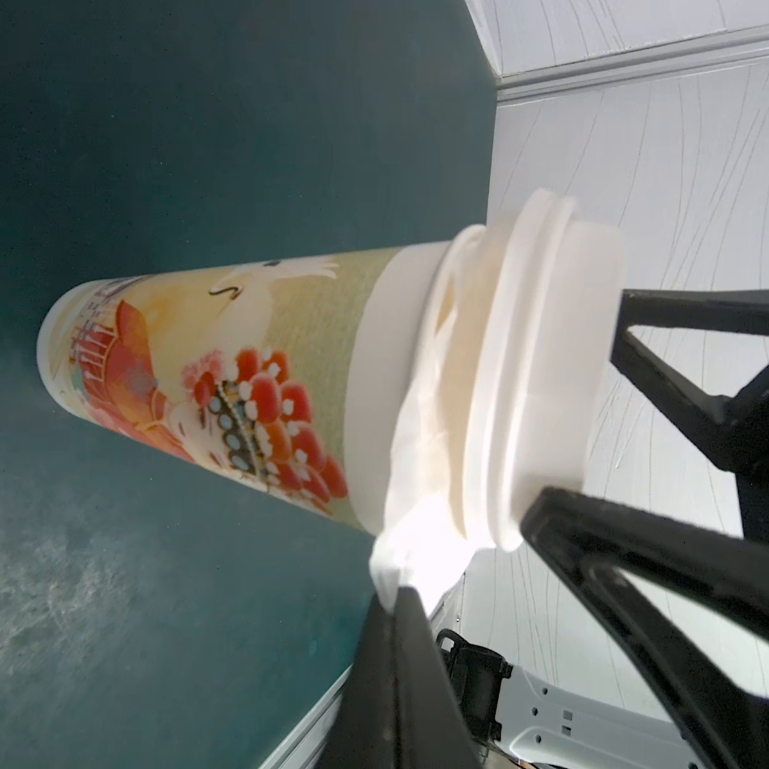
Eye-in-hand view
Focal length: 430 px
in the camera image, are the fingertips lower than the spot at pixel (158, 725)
no

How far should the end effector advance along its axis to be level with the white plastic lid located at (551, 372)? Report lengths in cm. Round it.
1 cm

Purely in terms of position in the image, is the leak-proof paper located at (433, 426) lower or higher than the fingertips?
higher

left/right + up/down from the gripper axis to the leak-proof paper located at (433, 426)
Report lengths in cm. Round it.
right: 1 cm / up: 4 cm

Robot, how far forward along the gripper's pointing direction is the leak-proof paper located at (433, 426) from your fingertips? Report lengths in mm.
7 mm

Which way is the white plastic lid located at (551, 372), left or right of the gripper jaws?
right

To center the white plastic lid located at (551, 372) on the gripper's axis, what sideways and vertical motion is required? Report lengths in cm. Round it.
right: 3 cm / up: 5 cm

